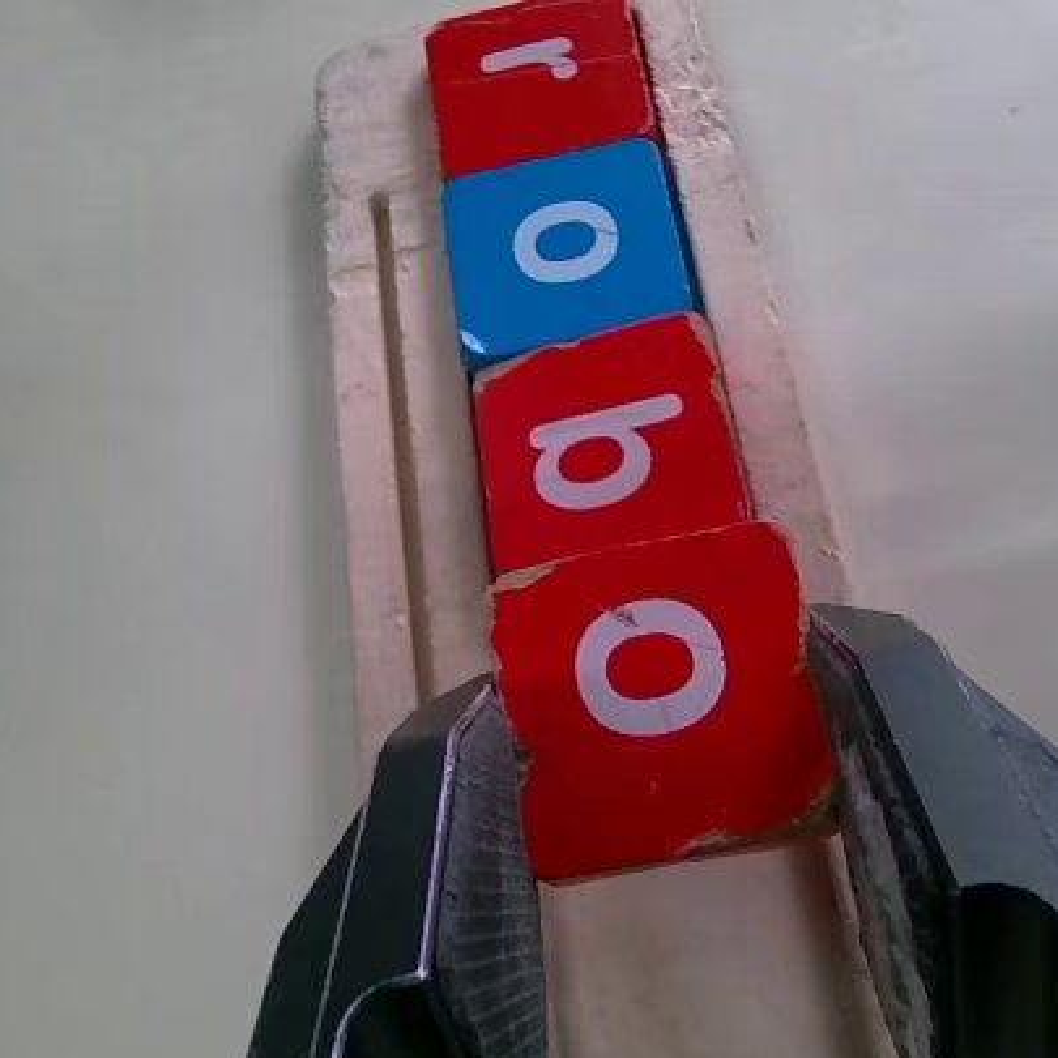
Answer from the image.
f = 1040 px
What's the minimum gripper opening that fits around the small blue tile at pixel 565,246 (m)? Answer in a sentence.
From the image, the width of the small blue tile at pixel 565,246 is estimated at 0.030 m.

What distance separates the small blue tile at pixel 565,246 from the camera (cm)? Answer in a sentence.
The range from the camera to the small blue tile at pixel 565,246 is 13.5 cm.

